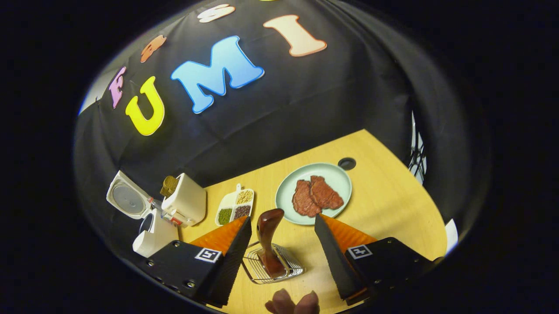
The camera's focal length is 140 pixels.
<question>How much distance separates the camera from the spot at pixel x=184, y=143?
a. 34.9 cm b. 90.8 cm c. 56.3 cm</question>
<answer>c. 56.3 cm</answer>
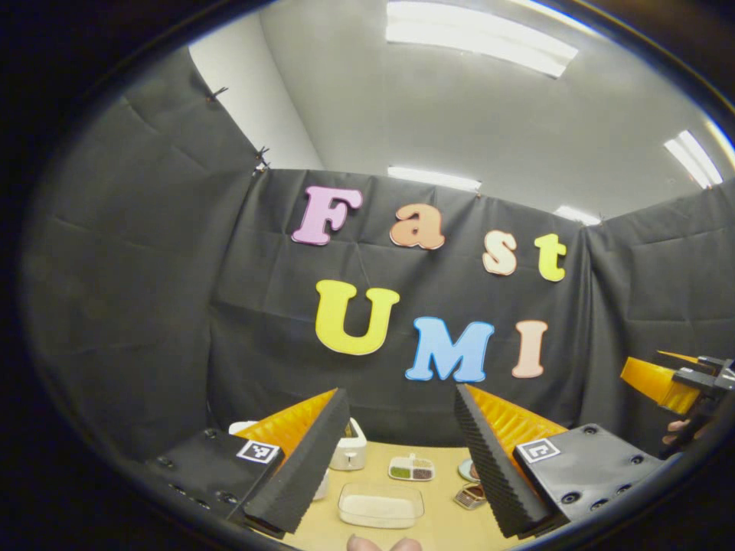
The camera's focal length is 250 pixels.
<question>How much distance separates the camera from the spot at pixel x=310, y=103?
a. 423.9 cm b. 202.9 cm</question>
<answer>b. 202.9 cm</answer>
